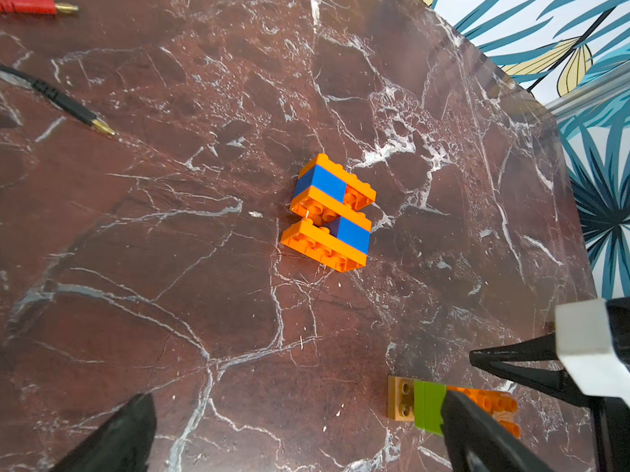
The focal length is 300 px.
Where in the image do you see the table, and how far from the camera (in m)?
(352, 362), 0.249 m

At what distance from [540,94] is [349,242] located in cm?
72.7

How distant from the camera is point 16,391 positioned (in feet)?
0.443

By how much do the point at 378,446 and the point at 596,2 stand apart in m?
0.722

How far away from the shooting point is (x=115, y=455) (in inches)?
2.82

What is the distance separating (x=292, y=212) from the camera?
0.250 meters

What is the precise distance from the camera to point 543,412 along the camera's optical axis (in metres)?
0.391

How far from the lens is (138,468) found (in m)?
0.082

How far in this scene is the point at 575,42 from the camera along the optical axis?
586 millimetres

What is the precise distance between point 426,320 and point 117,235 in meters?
0.283

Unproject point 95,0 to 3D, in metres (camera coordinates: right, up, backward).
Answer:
(-0.154, 0.155, -0.199)

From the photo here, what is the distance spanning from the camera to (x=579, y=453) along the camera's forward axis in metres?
0.418

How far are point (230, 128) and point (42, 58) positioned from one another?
12.0cm

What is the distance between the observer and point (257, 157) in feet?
0.797

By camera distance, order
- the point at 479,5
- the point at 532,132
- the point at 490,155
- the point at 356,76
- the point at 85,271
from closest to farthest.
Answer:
1. the point at 85,271
2. the point at 356,76
3. the point at 490,155
4. the point at 479,5
5. the point at 532,132

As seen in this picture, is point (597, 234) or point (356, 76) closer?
point (356, 76)

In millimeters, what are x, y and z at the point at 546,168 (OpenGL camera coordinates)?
(446, 123, -603)

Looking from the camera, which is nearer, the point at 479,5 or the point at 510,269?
the point at 510,269
